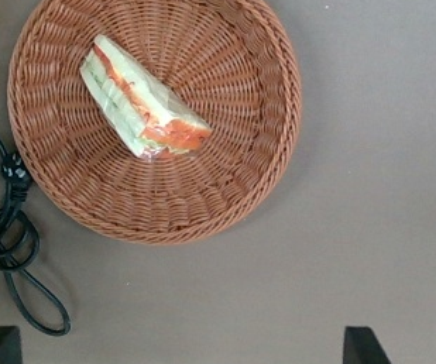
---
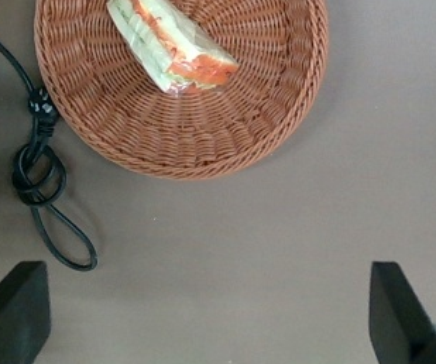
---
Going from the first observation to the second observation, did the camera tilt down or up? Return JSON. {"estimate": "down"}
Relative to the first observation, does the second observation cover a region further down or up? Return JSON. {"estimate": "down"}
